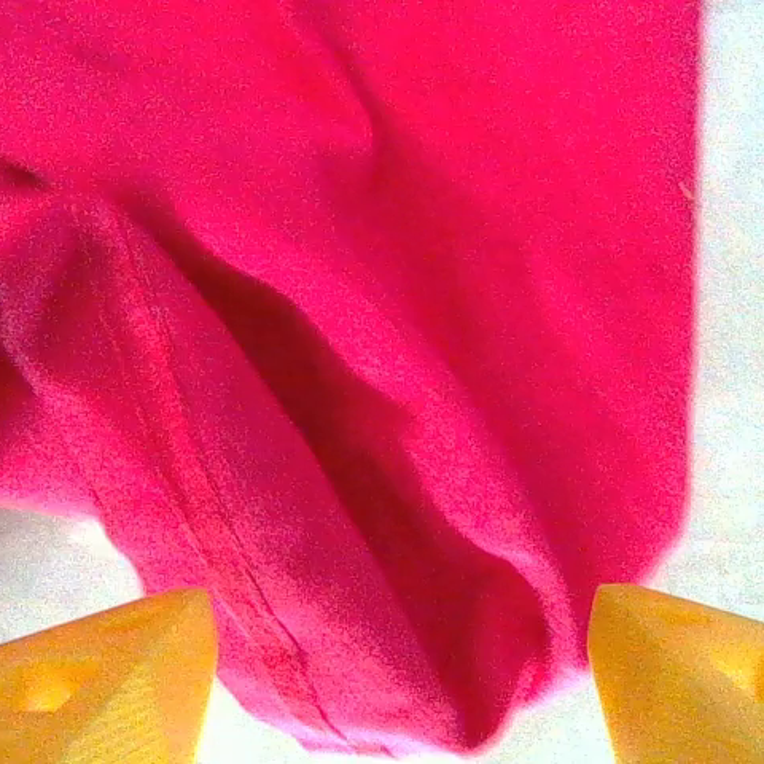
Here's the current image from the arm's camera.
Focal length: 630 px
the red cloth @ [304, 293] left-right relation to gripper - left
the red cloth @ [304, 293] vertical misalignment, end effector frame - 3.8 cm up
TCP to the red cloth @ [304, 293] along tool axis - 3.9 cm
